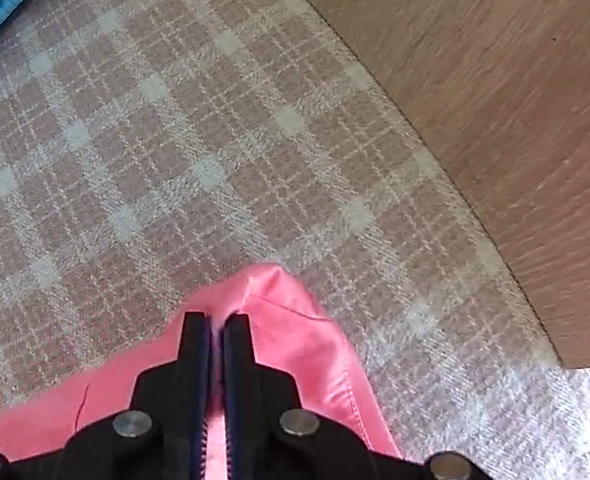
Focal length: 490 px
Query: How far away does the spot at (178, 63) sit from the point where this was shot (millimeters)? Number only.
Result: 164
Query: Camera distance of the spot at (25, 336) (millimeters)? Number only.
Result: 142
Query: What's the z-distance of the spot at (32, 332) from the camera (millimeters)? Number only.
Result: 142
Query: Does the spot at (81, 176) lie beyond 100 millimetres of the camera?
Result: yes
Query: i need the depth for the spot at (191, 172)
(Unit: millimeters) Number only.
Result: 156
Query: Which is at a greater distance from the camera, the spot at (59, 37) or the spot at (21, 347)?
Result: spot at (59, 37)
